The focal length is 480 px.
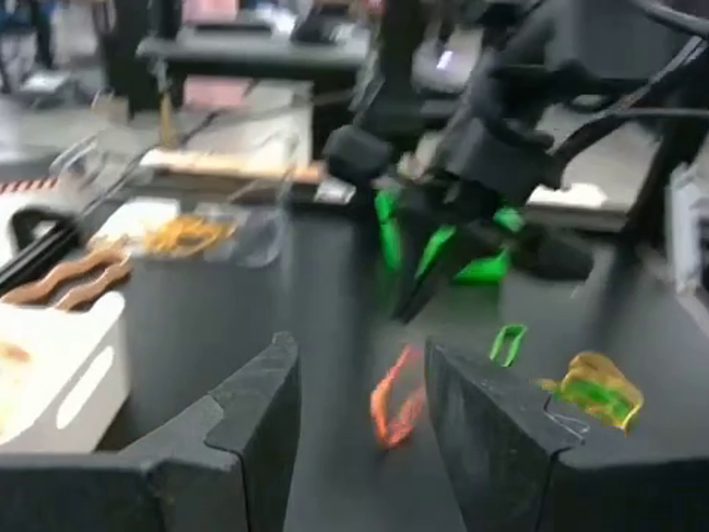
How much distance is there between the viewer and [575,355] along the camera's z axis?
17.76 inches

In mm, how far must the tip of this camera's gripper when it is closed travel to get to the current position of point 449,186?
220

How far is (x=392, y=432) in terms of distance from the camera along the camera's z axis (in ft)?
1.18

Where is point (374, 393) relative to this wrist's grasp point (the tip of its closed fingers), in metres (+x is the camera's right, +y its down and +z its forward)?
(0.013, 0.084, 0.281)

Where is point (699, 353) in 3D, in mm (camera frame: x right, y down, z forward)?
(322, 82, 466)

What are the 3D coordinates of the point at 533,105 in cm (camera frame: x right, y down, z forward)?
(11.0, -9.9, 30.3)

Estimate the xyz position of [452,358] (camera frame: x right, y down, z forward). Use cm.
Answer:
(1.8, 1.7, 9.0)

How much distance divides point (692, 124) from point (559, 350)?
34.7cm

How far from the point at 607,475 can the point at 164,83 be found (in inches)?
44.62

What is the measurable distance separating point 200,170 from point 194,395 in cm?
45.3

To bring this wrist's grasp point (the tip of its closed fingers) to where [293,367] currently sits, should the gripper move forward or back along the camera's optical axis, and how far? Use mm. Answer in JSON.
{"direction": "back", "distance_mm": 22}

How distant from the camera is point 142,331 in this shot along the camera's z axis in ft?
1.42

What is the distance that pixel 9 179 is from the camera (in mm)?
2658

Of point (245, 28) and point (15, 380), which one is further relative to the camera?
point (245, 28)

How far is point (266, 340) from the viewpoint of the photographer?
0.44 meters

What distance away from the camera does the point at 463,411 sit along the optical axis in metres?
0.08

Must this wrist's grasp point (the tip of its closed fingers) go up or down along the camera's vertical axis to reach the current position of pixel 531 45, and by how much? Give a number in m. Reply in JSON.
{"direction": "up", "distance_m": 0.144}

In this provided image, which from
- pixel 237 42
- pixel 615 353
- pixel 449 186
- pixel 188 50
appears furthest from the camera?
pixel 237 42

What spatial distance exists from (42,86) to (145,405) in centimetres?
459.2

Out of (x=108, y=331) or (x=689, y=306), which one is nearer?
(x=108, y=331)

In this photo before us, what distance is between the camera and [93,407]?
312 mm

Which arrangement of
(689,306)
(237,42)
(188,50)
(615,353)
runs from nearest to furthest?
(615,353)
(689,306)
(188,50)
(237,42)

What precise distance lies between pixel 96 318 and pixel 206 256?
23.2 centimetres

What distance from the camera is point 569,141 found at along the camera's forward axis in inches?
25.79

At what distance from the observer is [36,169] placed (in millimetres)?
2803

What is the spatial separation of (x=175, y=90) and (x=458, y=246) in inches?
36.64

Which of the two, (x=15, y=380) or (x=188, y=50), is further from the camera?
(x=188, y=50)
